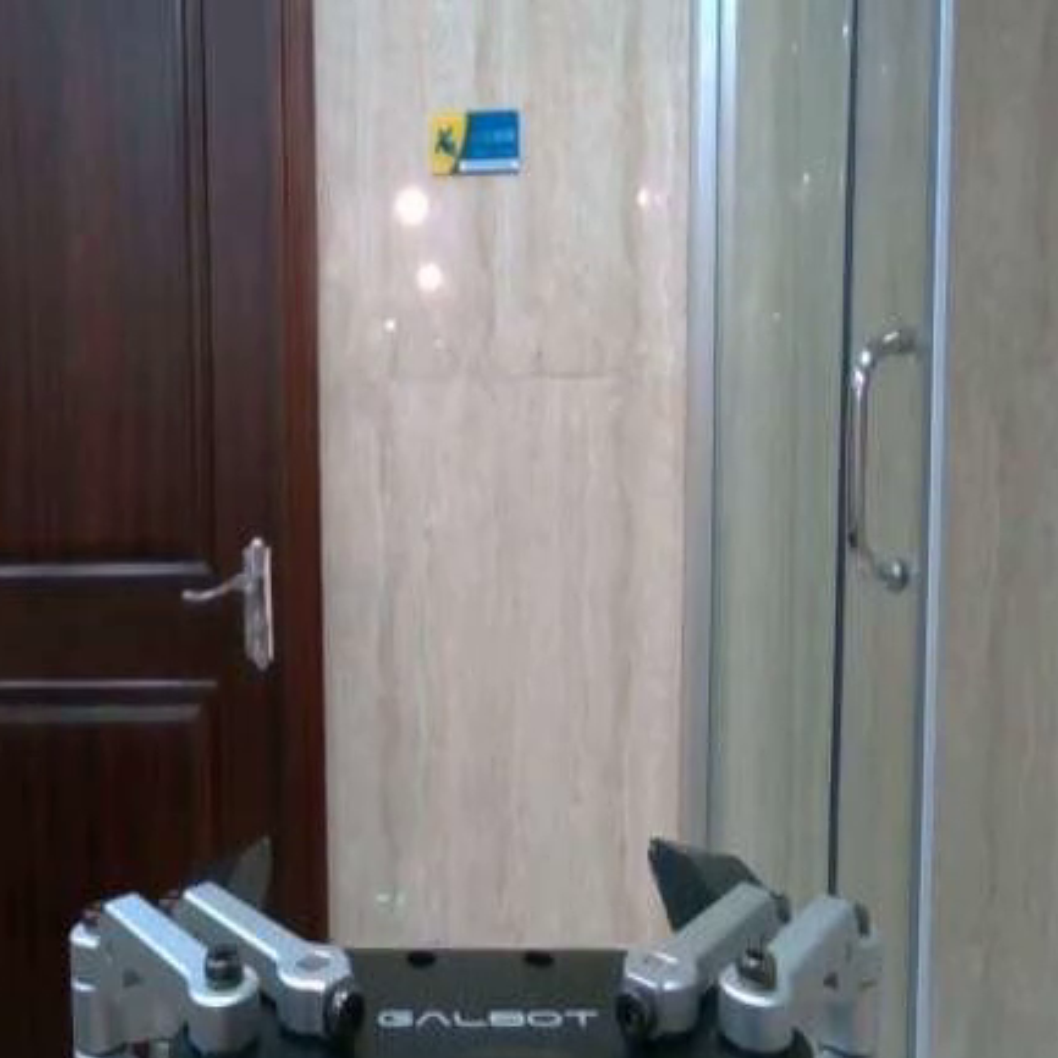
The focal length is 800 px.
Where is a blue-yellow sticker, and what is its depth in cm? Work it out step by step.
Location: (470, 140)
Edge pixels: (431, 142), (519, 142)
Size in pixels = 519 - 431 = 88 px
Physical size ≈ 12.0 cm
Depth = focal length * physical size / size in pixels = 800 * 12.0 / 88 = 109.1 cm
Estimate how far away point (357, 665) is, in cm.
112.8
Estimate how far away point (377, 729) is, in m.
1.132
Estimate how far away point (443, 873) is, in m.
1.142
